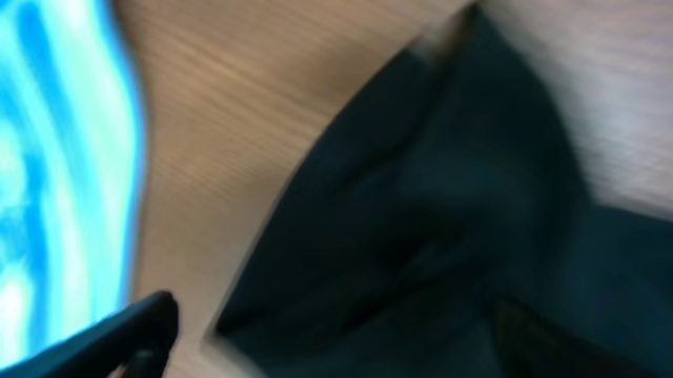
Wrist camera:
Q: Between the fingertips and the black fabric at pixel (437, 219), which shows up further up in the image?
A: The black fabric at pixel (437, 219).
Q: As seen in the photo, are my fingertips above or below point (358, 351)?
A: Above.
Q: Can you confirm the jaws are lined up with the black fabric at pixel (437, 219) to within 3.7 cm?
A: No.
